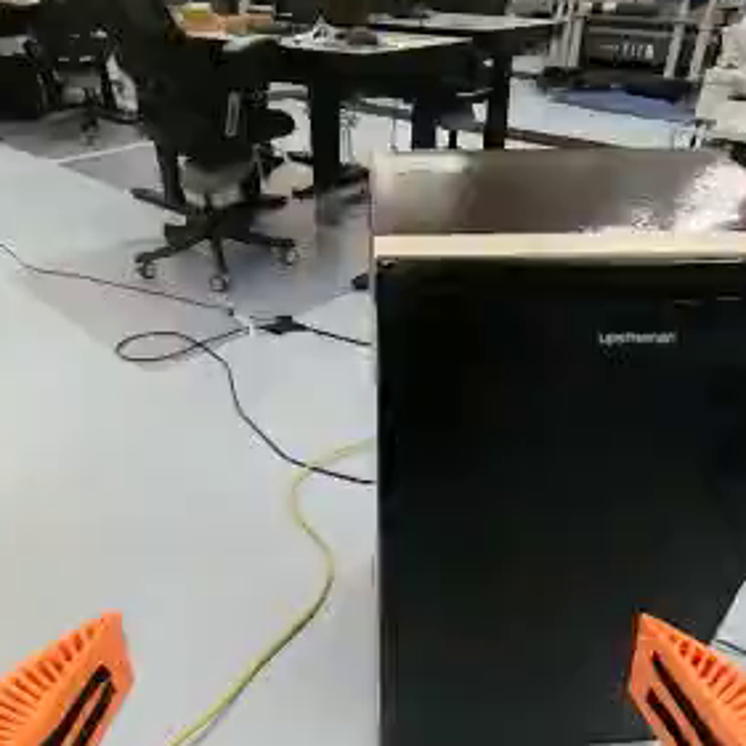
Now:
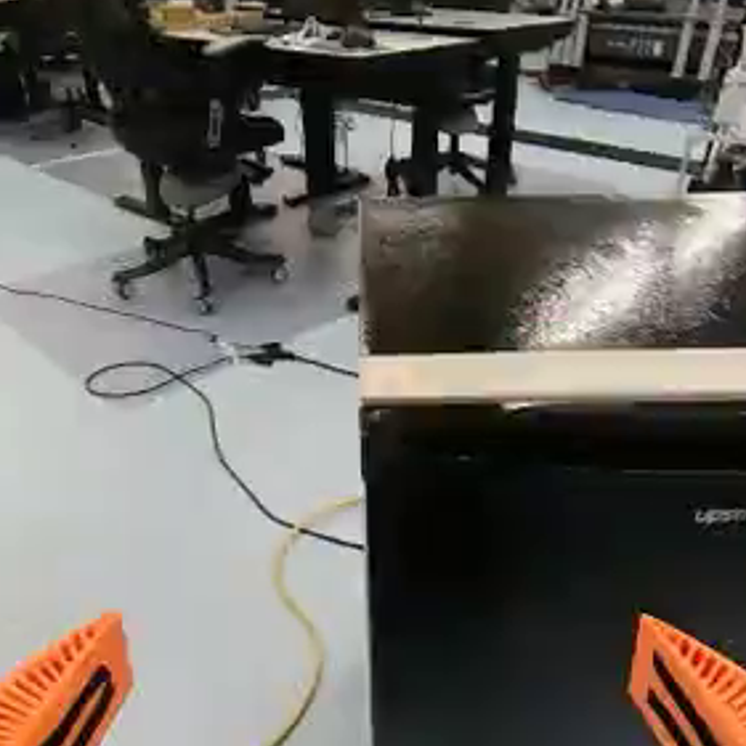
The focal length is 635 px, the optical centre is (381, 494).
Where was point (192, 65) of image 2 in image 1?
[212, 61]
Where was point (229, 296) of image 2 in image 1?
[244, 276]
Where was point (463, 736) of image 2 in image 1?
[446, 545]
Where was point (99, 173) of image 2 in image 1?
[116, 169]
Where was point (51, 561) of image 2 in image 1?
[93, 493]
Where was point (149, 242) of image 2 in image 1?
[169, 228]
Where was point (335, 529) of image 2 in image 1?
[344, 467]
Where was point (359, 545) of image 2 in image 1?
[364, 480]
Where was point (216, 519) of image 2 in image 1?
[237, 459]
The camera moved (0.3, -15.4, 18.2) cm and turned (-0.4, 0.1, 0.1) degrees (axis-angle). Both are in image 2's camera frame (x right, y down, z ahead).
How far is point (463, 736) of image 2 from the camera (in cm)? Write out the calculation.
In image 1: (446, 545)
Lens distortion: small
With the camera's turn undone = (446, 545) rotated by (0.4, -0.1, -0.1) degrees = (445, 540)
Disparity in y = 540 − 736 = -196 px
Pixels from centre = 540 − 494 = 46 px
Depth = (focal length × move down − pixels from centre × move ahead) ÷ disparity = (635 × (-15.4) − 46 × 18.2) ÷ (-196) = (-9779 − 837.2) ÷ (-196) = -10616.2 ÷ (-196) = 54.2 cm
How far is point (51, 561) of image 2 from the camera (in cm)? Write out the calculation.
In image 1: (93, 493)
Lens distortion: small
With the camera's turn undone = (93, 493) rotated by (0.4, -0.1, -0.1) degrees = (92, 489)
Disparity in y = 489 − 561 = -72 px
Pixels from centre = 489 − 494 = -5 px
Depth = (focal length × move down − pixels from centre × move ahead) ÷ disparity = (635 × (-15.4) − (-5) × 18.2) ÷ (-72) = (-9779 − (-91)) ÷ (-72) = -9688 ÷ (-72) = 134.6 cm
